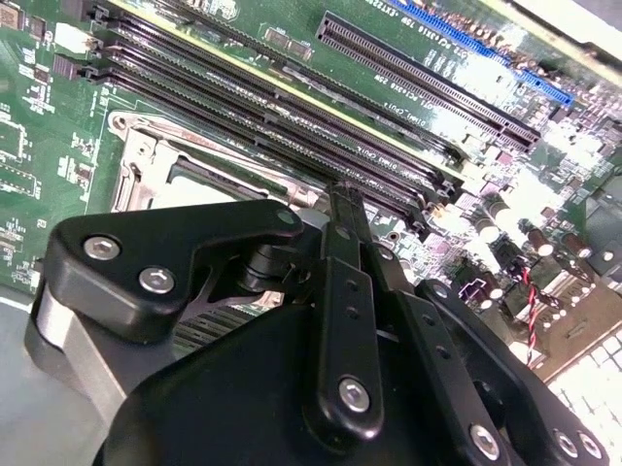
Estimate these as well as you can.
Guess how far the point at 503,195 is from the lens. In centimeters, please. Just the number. 16.3
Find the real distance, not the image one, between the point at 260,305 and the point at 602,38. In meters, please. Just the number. 0.167
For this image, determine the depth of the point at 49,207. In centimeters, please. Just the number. 17.8
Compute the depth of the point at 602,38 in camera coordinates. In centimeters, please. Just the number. 7.2
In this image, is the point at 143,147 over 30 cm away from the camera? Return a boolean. False
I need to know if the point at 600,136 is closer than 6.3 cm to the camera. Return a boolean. False
